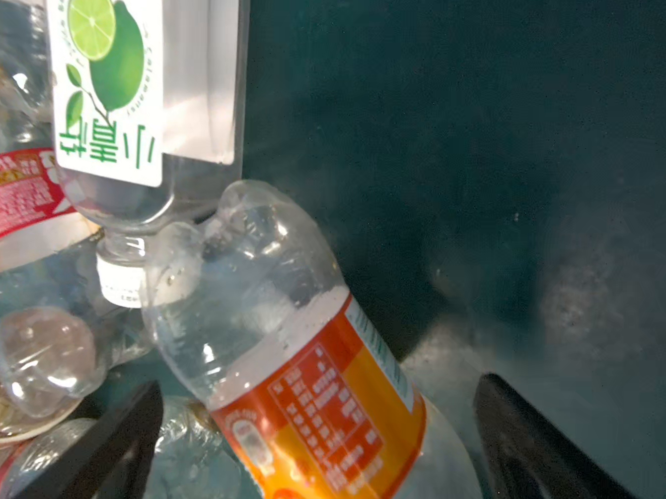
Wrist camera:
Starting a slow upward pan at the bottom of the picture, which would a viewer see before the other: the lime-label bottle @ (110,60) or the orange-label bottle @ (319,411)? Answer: the orange-label bottle
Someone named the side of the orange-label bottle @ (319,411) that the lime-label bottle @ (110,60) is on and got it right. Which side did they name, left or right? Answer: left
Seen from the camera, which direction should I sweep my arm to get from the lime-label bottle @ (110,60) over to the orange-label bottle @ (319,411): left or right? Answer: right
